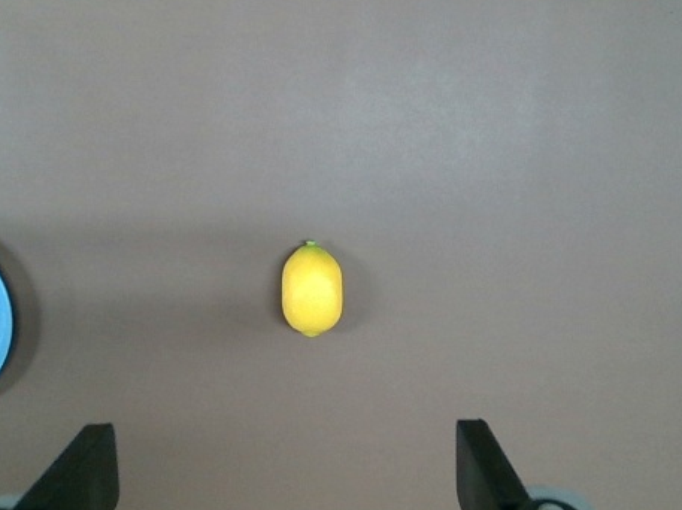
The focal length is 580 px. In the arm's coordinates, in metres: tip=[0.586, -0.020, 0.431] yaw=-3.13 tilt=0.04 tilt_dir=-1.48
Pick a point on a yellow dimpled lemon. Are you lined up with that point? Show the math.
Yellow dimpled lemon: pixel (311, 272)
Spot straight below the gripper: (312, 249)
Error right in the picture ~ -0.001 m
Error up in the picture ~ -0.019 m
Picture right, in the arm's axes = (cos(yaw), sin(yaw)) = (cos(-3.13), sin(-3.13)) = (-1.000, -0.012)
Picture up, in the arm's axes = (-sin(yaw), cos(yaw)) = (0.012, -1.000)
Move = error right * picture right + error up * picture up = -0.001 * (-1.000, -0.012) + (-0.019) * (0.012, -1.000) = (0.001, 0.019) m
Target = tip + move = (0.586, -0.020) + (0.001, 0.019) = (0.587, -0.001) m
Distance to move = sqrt(0.001**2 + 0.019**2) = 0.019 m
Lined up (within 0.02 m)? 0.019 < 0.02, so yes
